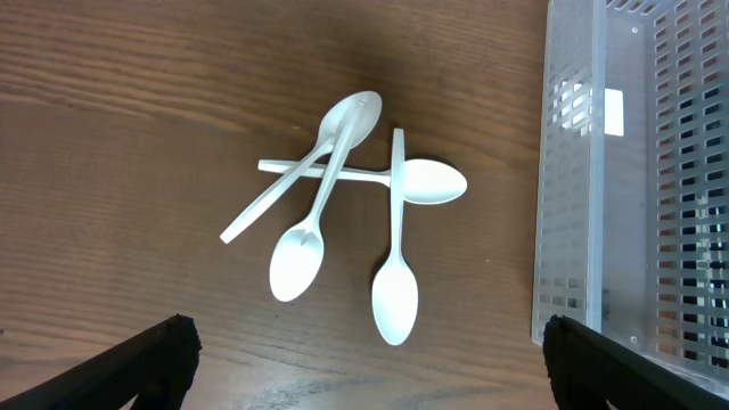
Looking through the camera, the white container at (631, 265) is about 31.7 cm away.
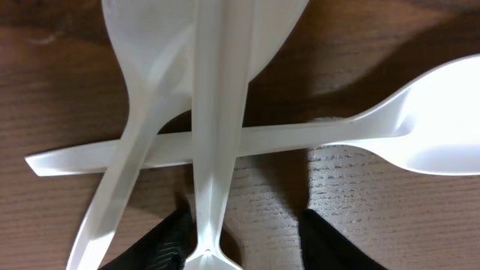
Looking through the camera, the white spoon at (418, 130) is about 6.7 cm away.
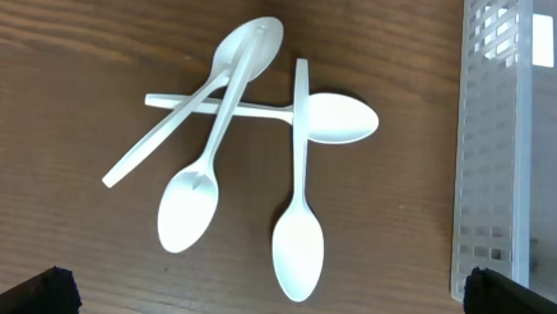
Looking through the camera, the white utensil at (344, 120) is about 30.1 cm away.
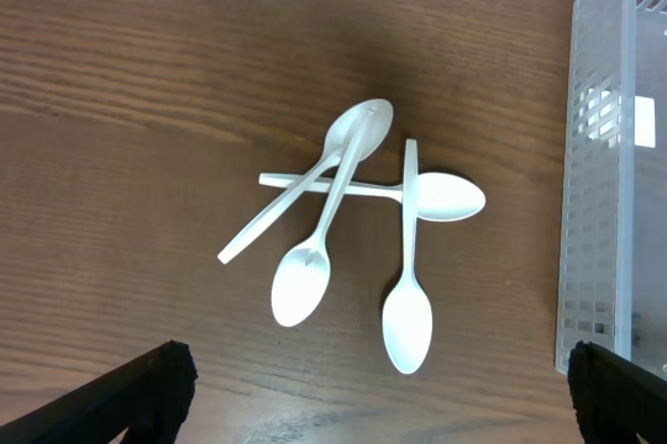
Looking through the camera, the white utensil at (347, 122) is about 30.3 cm away.
